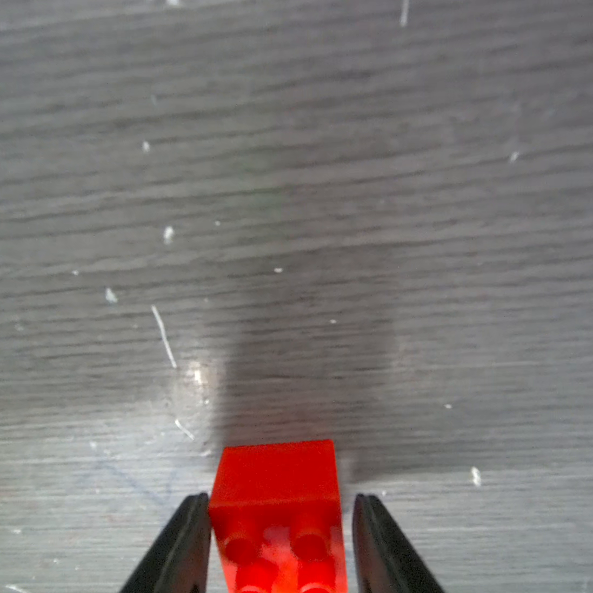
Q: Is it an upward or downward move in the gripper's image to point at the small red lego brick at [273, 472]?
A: up
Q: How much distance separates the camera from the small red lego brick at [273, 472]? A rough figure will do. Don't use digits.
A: nine centimetres
